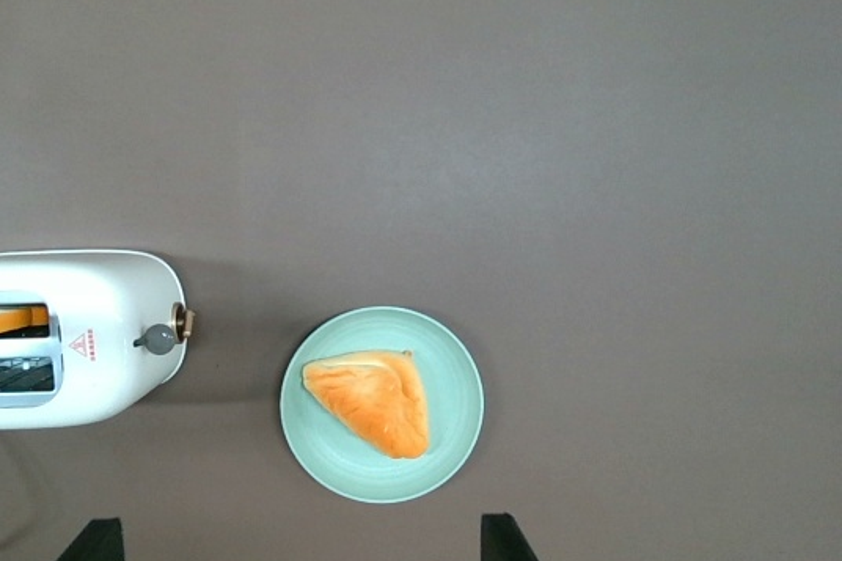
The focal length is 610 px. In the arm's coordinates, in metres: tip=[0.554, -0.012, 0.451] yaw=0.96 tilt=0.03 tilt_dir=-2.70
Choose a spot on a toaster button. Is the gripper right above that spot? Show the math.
Toaster button: pixel (157, 338)
Where the gripper would land: (349, 303)
Error right in the image ≈ -0.147 m
Error up in the image ≈ -0.009 m
Image right, in the arm's axes = (cos(yaw), sin(yaw)) = (cos(0.96), sin(0.96)) = (0.574, 0.819)
Image up, in the arm's axes = (-sin(yaw), cos(yaw)) = (-0.819, 0.574)
Move = error right * image right + error up * image up = -0.147 * (0.574, 0.819) + (-0.009) * (-0.819, 0.574) = (-0.077, -0.126) m
Target = tip + move = (0.554, -0.012) + (-0.077, -0.126) = (0.477, -0.138) m
Distance to move = sqrt((-0.077)^2 + (-0.126)^2) = 0.148 m
Lined up (within 0.02 m)? 0.148 >= 0.02, so no
